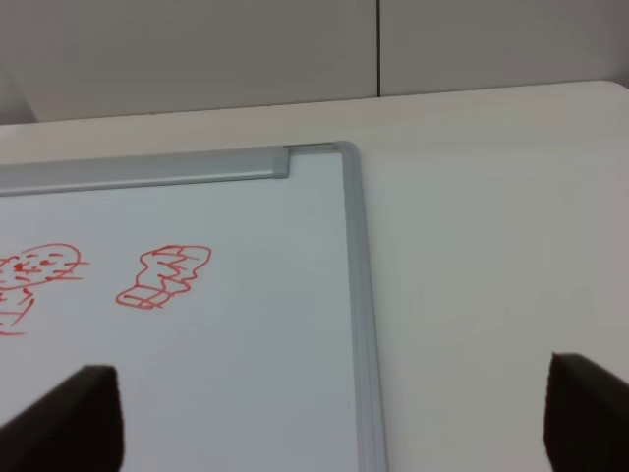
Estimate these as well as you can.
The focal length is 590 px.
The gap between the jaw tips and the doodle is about 405 mm.
